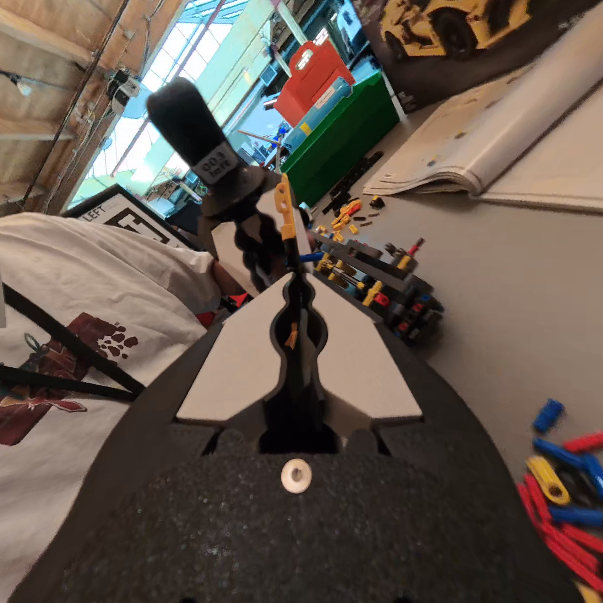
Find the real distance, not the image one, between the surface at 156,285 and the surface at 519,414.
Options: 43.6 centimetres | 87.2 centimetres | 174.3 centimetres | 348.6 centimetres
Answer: 43.6 centimetres
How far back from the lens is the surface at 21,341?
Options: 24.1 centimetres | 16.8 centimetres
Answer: 24.1 centimetres
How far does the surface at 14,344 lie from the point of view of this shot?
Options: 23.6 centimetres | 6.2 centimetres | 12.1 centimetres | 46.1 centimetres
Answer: 23.6 centimetres
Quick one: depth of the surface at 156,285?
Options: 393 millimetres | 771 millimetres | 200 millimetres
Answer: 393 millimetres
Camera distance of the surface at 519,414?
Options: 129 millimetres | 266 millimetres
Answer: 129 millimetres
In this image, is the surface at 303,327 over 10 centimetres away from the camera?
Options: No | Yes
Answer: Yes
